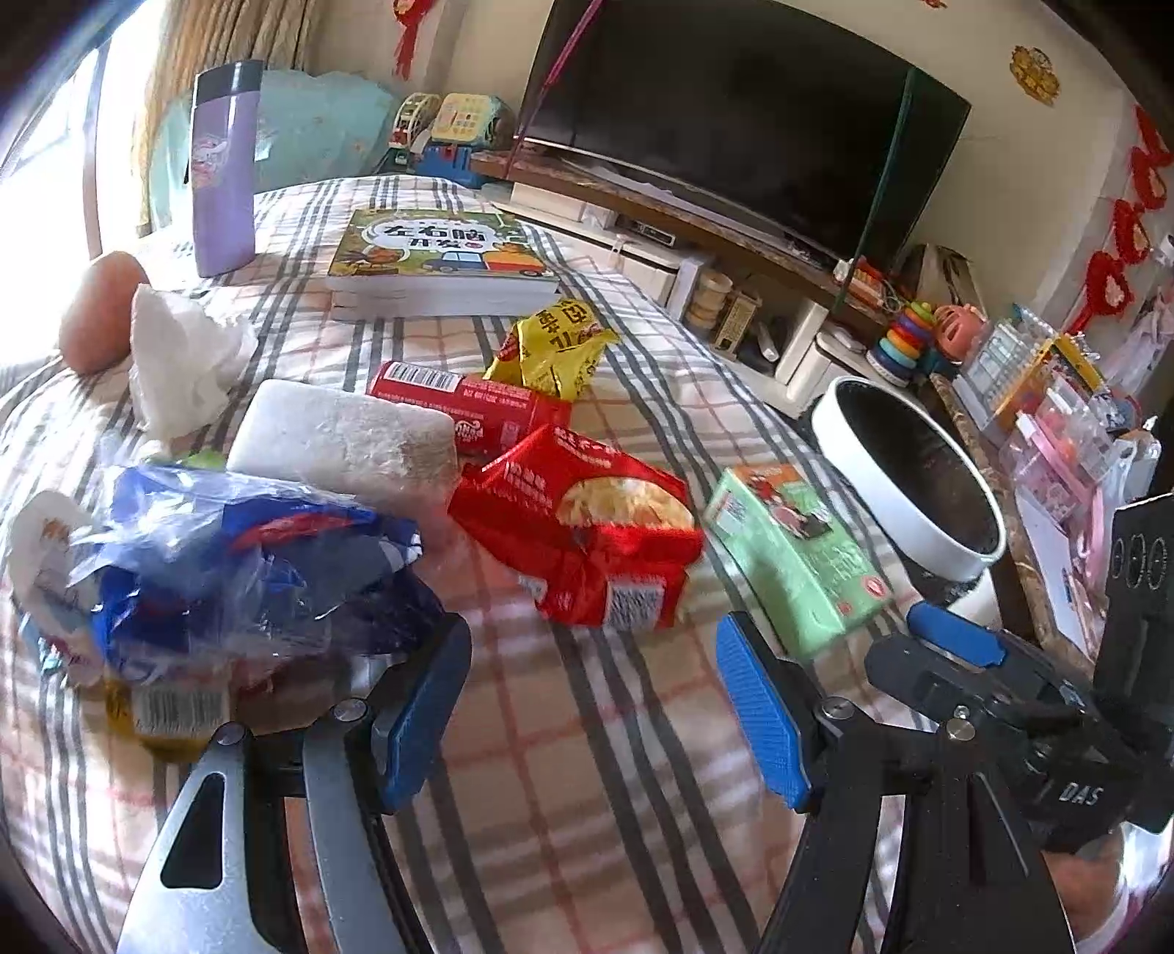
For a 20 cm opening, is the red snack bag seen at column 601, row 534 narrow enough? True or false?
true

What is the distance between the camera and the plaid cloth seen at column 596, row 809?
about 12.7 cm

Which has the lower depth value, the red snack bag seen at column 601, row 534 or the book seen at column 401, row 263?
the red snack bag

